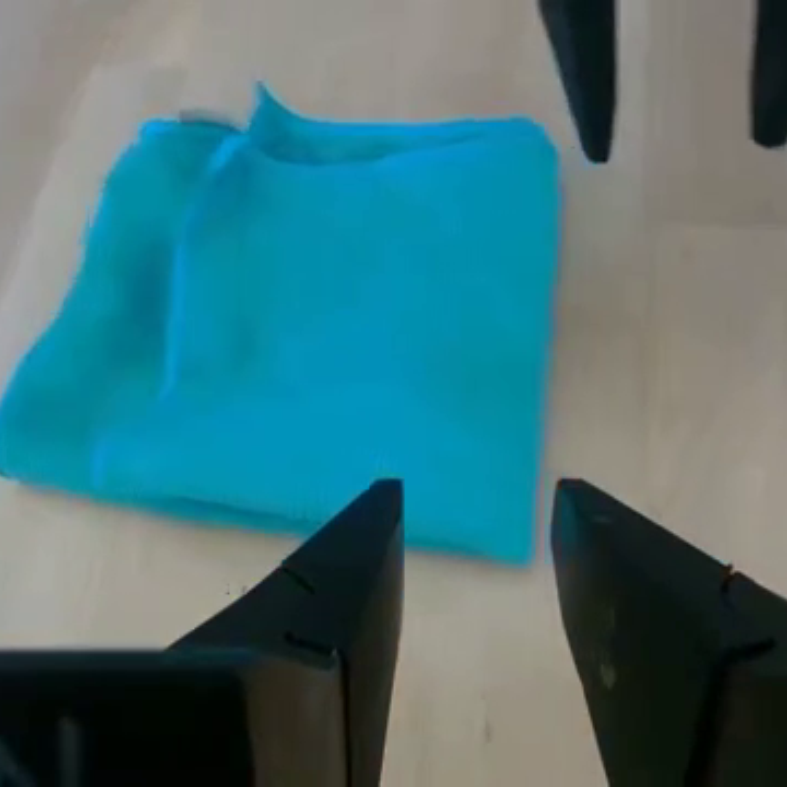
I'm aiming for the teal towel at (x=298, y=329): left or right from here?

Left

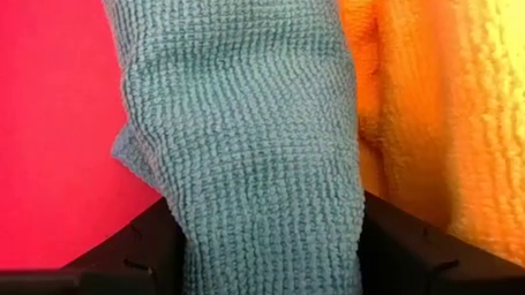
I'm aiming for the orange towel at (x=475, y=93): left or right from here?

Right

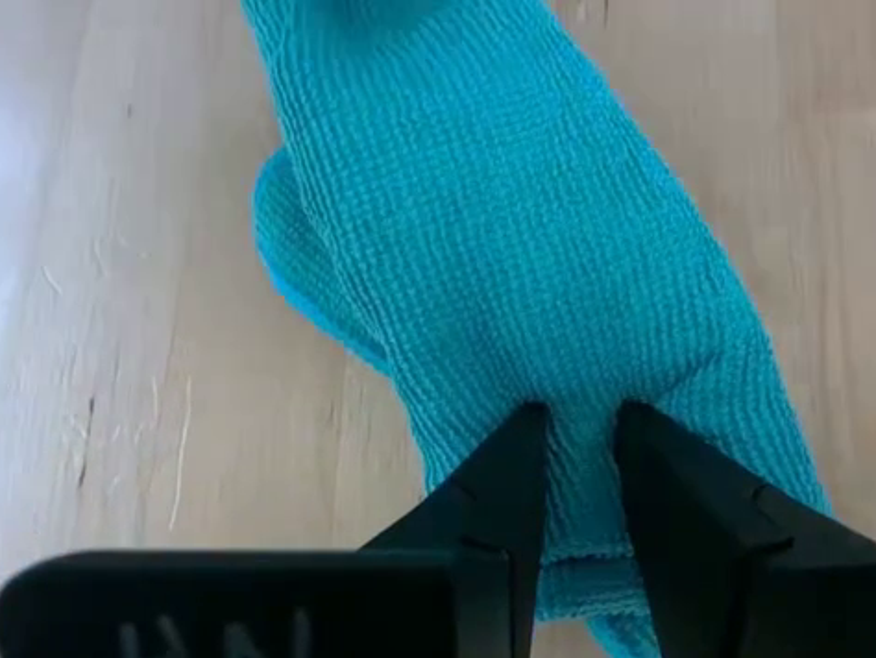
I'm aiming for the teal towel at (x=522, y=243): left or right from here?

Left

